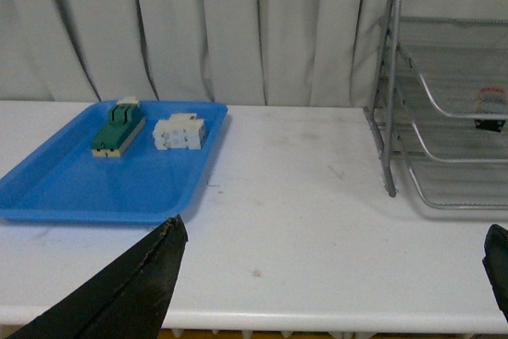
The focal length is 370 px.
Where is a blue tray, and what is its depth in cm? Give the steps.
Location: (103, 170)
Edges: (24, 160), (207, 164)
Apparent size = sqrt((207 - 24)^2 + (164 - 160)^2) = 183 px
Real size ≈ 26.9 cm
Depth = focal length * real size / apparent size = 370 * 26.9 / 183 = 54.4 cm
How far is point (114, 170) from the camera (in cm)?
56.1
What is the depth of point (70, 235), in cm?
44.6
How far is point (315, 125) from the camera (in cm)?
69.6
